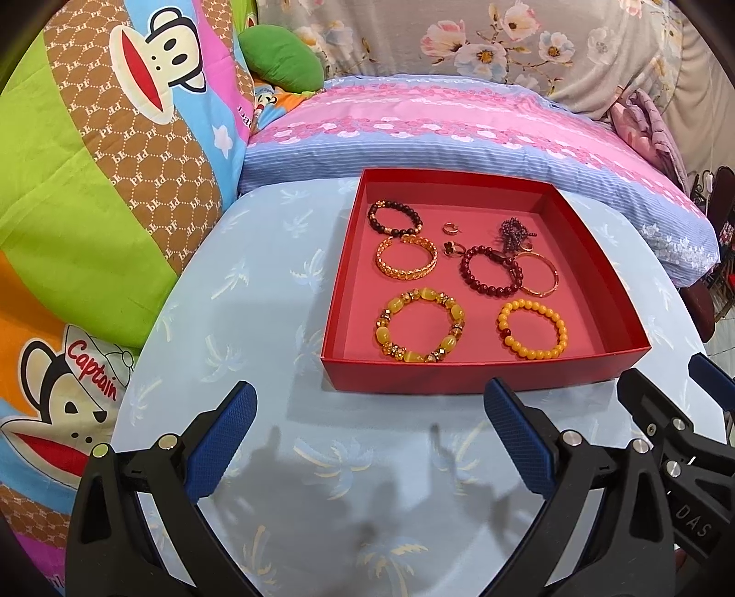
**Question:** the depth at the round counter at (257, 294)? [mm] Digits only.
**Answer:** 256

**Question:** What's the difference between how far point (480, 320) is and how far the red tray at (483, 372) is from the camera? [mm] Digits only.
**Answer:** 63

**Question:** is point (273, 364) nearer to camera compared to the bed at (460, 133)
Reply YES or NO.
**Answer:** YES

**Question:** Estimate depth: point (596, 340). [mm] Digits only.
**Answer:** 192

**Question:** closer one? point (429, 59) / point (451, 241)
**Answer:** point (451, 241)

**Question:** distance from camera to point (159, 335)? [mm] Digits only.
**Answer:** 230

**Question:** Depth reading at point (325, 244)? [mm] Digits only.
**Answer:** 296

